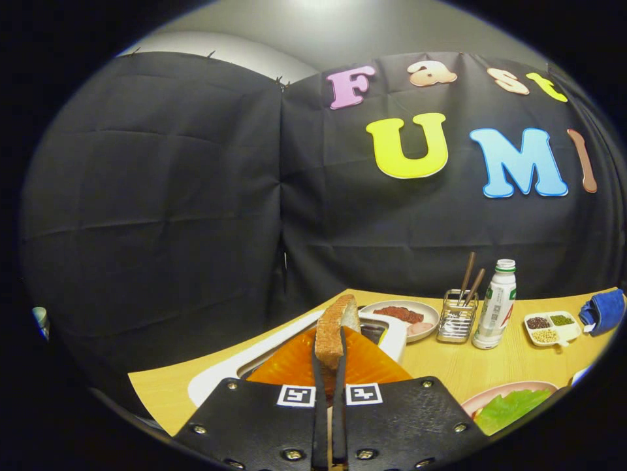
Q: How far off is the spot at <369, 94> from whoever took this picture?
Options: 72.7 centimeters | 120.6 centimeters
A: 72.7 centimeters
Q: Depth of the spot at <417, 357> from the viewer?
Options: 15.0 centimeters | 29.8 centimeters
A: 29.8 centimeters
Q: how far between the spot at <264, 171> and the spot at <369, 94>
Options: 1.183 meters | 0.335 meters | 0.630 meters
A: 0.630 meters
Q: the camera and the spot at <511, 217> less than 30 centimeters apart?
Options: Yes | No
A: No
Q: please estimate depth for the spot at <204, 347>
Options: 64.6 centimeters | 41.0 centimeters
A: 64.6 centimeters
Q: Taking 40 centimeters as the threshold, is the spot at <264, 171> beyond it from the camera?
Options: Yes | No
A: Yes
